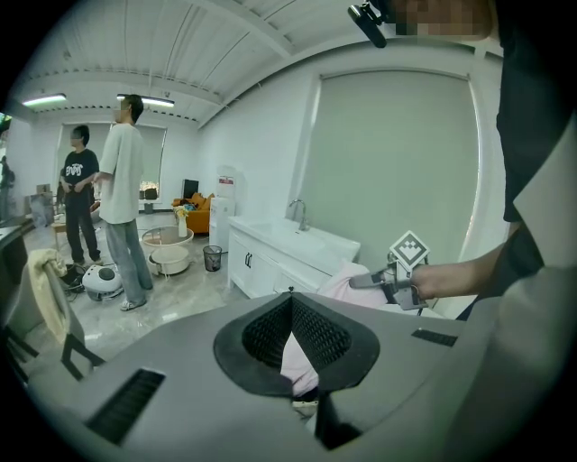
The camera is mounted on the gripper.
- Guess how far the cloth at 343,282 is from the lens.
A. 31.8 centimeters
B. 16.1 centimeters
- A.
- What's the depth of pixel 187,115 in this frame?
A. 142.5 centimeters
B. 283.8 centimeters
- B.
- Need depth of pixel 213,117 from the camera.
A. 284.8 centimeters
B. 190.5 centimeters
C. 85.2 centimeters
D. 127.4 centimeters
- A.
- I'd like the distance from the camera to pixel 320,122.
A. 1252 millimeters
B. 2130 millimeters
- A.
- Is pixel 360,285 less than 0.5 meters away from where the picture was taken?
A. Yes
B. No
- A.
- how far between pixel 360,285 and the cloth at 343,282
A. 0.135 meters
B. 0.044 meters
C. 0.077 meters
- B.
